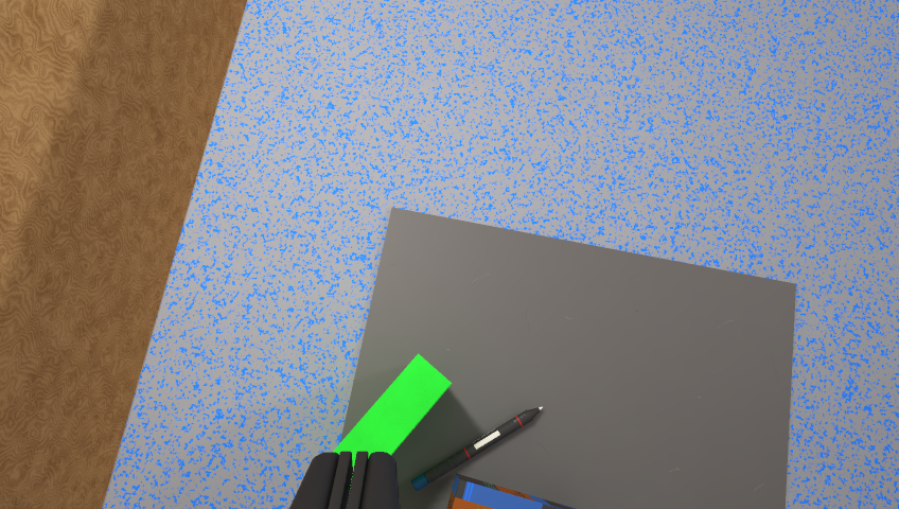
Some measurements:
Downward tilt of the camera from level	76°
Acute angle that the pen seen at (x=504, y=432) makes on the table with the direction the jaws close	30°
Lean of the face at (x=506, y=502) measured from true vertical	90°
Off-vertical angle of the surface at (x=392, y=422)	90°
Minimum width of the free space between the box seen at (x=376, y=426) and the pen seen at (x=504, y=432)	2.6 centimetres
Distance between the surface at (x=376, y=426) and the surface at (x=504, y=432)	12.3 centimetres
